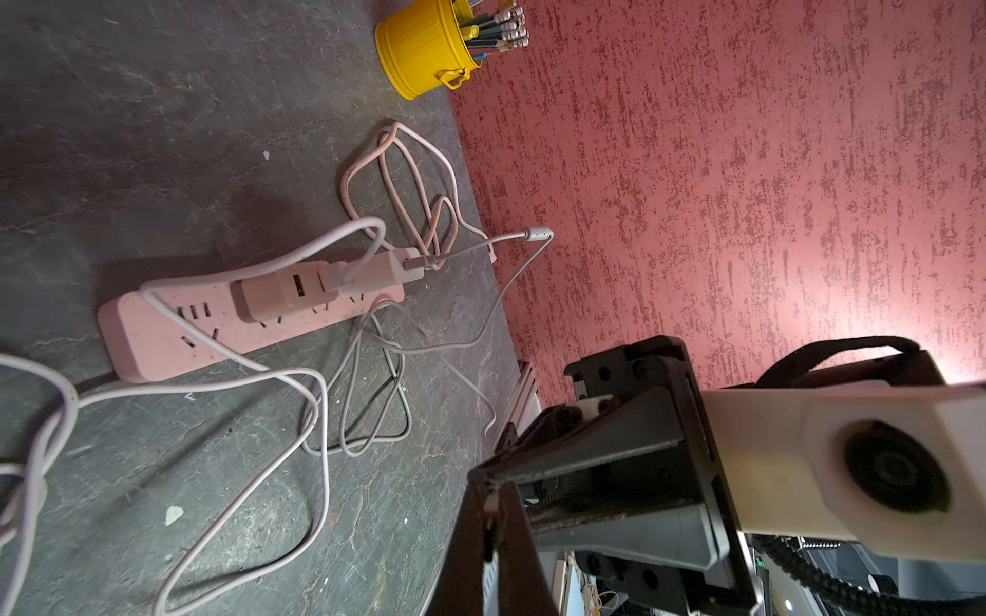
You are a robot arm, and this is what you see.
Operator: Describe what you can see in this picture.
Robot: A pink power strip with plugs and tangled cables lies on a grey surface, near a yellow bucket of pencils and a textured pink wall, with a black gripper at the lower right.
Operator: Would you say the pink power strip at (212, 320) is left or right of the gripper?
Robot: left
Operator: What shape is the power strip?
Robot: A long rectangle with rounded corners
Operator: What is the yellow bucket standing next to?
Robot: The pink wall
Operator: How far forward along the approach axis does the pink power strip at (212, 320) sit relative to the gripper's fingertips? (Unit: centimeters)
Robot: roughly 11.4 cm
